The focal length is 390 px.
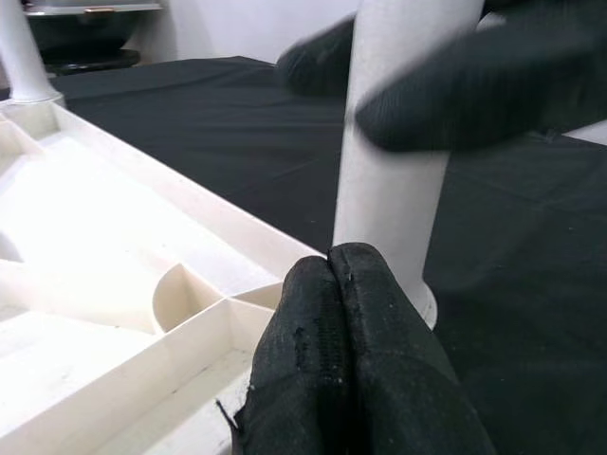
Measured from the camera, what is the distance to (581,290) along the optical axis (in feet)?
0.706

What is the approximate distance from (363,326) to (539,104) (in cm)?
5.9

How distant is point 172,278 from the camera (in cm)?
17.2

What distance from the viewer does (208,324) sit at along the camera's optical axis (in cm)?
14.6

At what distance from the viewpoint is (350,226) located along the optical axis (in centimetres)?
14.2

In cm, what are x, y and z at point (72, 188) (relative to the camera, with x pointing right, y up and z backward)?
(-17.6, 3.1, -29.2)

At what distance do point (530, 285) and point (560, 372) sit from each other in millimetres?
60

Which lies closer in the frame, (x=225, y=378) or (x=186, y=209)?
(x=225, y=378)

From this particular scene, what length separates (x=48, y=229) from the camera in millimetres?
253

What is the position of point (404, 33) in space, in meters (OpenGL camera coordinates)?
(0.027, 0.053, -0.104)

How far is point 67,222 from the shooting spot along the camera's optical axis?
10.22 inches

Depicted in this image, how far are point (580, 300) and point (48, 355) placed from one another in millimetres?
266

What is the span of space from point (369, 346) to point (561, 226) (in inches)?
11.05

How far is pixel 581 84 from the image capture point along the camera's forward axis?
7.6cm

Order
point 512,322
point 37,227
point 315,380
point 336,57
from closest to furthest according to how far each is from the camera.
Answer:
point 315,380 → point 336,57 → point 512,322 → point 37,227

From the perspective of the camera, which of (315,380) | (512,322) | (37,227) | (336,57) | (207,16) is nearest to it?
(315,380)

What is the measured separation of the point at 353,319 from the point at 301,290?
0.012m

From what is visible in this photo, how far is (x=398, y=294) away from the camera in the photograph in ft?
0.236

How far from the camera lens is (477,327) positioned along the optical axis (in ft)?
0.623

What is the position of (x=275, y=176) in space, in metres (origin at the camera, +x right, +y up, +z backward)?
(-0.025, 0.045, -0.336)

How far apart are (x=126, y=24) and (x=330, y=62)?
105.9 centimetres

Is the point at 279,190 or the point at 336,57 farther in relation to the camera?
the point at 279,190

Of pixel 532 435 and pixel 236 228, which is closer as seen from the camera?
pixel 532 435
